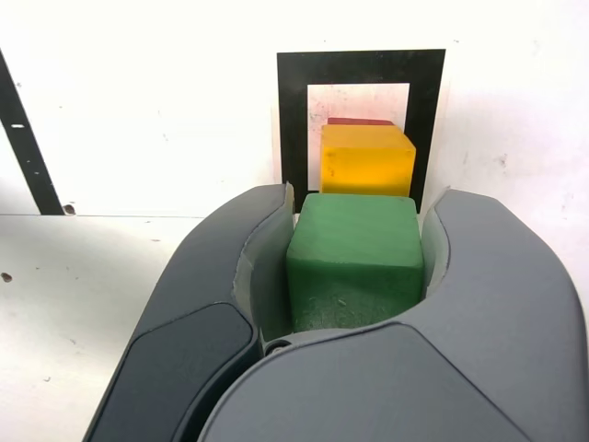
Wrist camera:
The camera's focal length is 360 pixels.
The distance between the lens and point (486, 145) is 0.229 meters.
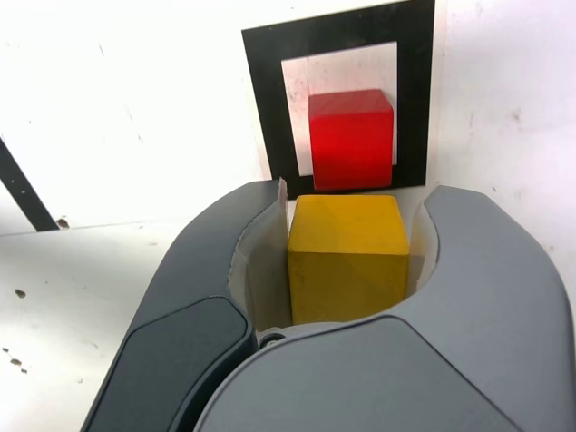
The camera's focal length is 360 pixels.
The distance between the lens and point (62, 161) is 0.233 meters.
